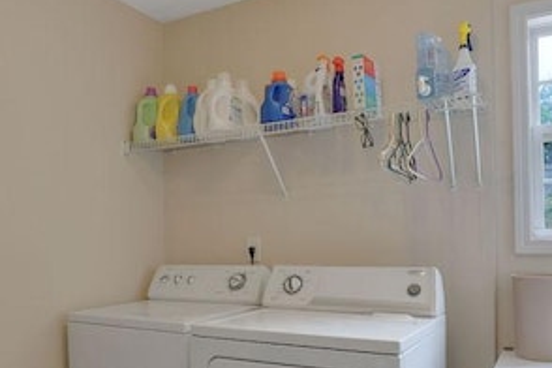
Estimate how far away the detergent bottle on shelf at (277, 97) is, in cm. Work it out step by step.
Edges: (277, 70), (277, 123)
True span ≈ 23.8 cm
Span in pixels = 123 − 70 = 53 px
Focal length ≈ 520 px
Depth = focal length × true span / span in pixels = 520 × 23.8 / 53 = 233.5 cm
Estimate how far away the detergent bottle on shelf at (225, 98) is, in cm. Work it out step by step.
Edges: (223, 72), (223, 131)
True span ≈ 27.9 cm
Span in pixels = 131 − 72 = 59 px
Depth = focal length × true span / span in pixels = 520 × 27.9 / 59 = 245.9 cm
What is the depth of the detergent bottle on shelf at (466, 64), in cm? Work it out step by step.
Edges: (461, 22), (467, 98)
True span ≈ 28.5 cm
Span in pixels = √((467 − 461)² + (98 − 22)²) = 76 px
Depth = focal length × true span / span in pixels = 520 × 28.5 / 76 = 195.0 cm
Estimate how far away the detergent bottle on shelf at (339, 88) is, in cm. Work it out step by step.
Edges: (337, 55), (340, 113)
True span ≈ 24.4 cm
Span in pixels = √((340 − 337)² + (113 − 55)²) = 58 px
Depth = focal length × true span / span in pixels = 520 × 24.4 / 58 = 218.8 cm
